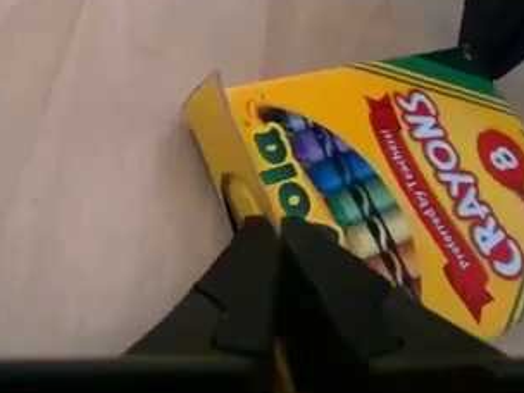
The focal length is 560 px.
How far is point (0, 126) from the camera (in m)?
0.10
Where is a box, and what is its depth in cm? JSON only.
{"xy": [381, 149], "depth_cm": 11.7}
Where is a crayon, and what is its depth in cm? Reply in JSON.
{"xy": [352, 209], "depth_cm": 10.7}
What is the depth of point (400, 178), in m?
0.12
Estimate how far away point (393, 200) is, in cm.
11.2
